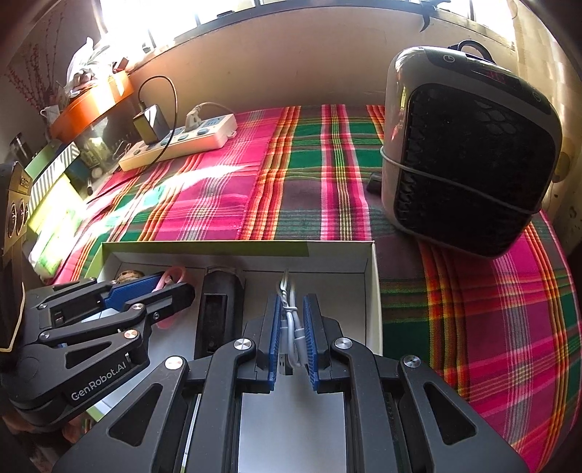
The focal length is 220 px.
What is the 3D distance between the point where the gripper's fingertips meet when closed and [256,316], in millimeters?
26

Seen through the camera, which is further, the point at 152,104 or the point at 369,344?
the point at 152,104

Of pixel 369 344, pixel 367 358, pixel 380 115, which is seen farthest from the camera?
pixel 380 115

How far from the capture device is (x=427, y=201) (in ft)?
0.377

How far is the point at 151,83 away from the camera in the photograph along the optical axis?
14.58 inches

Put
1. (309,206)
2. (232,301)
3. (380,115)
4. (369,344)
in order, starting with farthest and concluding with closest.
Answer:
1. (380,115)
2. (309,206)
3. (232,301)
4. (369,344)

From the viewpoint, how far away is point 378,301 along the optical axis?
0.096 metres

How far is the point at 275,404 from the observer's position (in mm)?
105

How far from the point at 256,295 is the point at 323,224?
0.254ft

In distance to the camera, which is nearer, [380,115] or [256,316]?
[256,316]

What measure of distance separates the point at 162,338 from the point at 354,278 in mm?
146

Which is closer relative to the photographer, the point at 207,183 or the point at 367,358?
the point at 367,358

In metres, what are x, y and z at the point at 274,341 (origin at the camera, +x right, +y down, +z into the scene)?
(-0.006, 0.039, 0.083)

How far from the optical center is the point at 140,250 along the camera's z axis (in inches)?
6.35

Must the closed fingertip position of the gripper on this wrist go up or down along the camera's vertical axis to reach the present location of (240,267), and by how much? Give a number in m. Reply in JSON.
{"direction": "up", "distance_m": 0.020}

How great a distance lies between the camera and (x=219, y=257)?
149mm

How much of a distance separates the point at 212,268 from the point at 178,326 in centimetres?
5.4

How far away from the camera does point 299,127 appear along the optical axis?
0.291 metres

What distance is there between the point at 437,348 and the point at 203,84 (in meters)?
0.579

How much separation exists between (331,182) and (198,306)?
15.9 cm

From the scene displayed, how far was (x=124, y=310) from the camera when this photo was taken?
0.098 meters

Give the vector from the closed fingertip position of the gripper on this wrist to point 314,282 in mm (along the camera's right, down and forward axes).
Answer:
(15, -11, 16)

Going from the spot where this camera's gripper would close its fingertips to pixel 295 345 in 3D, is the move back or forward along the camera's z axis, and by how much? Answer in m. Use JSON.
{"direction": "back", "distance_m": 0.030}

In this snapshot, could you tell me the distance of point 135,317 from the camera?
9.1 cm

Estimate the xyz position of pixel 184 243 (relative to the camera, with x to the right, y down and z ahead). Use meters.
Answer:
(-0.072, -0.001, 0.142)

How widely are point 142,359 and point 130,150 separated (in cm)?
46.4

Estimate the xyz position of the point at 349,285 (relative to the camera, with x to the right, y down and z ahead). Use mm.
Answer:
(39, 27, 139)
